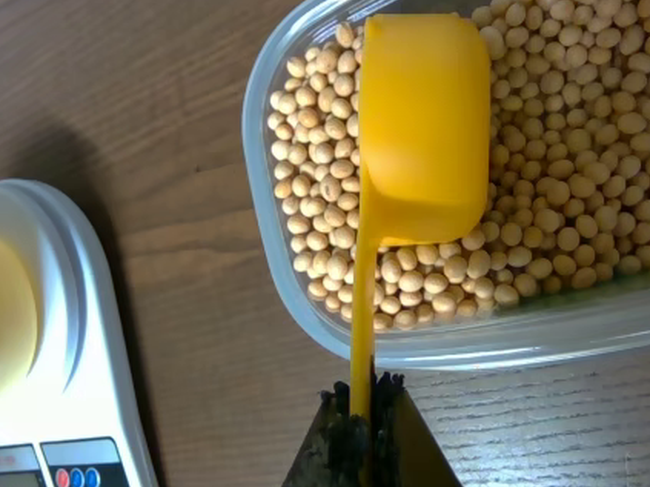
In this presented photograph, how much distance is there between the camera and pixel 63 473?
0.979 ft

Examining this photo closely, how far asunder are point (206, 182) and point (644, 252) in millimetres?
204

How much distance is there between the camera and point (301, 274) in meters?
0.16

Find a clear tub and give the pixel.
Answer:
[311, 311]

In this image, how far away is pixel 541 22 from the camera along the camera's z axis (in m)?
0.14

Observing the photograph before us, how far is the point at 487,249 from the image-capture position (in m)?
0.15

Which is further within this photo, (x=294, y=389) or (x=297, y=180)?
(x=294, y=389)

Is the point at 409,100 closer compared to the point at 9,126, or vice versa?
the point at 409,100

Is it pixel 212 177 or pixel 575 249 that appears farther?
pixel 212 177

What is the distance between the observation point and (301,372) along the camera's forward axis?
24.2 centimetres

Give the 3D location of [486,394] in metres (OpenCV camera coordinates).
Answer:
(0.067, 0.062, 0.201)

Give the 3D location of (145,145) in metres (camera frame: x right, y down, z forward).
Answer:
(-0.101, -0.055, 0.288)

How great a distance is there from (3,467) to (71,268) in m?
0.15

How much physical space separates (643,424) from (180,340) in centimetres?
22.2

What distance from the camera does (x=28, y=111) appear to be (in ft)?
1.11

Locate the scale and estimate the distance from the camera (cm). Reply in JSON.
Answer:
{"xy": [65, 441], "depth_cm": 29.4}

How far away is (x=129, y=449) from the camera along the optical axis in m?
0.27

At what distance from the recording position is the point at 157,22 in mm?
282

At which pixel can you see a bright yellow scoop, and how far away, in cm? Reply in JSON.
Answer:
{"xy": [421, 128], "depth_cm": 11.5}

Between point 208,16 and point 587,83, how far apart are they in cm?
19.8
